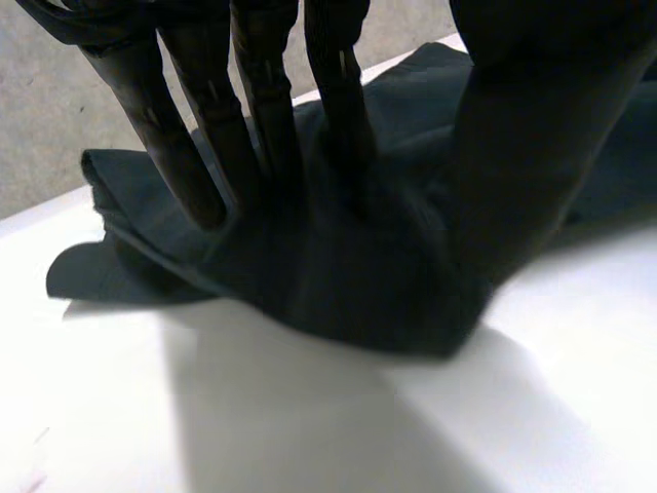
Q: What's the camera depth reading for point (114, 114)? [meters] Return JSON.
A: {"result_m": 0.622}
Q: What distance is there between point (114, 114) and point (46, 122)? [meters] Return JSON.
A: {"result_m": 0.092}
Q: Checking: how far is point (46, 122) from my camera right now? [meters] Return JSON.
A: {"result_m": 0.589}
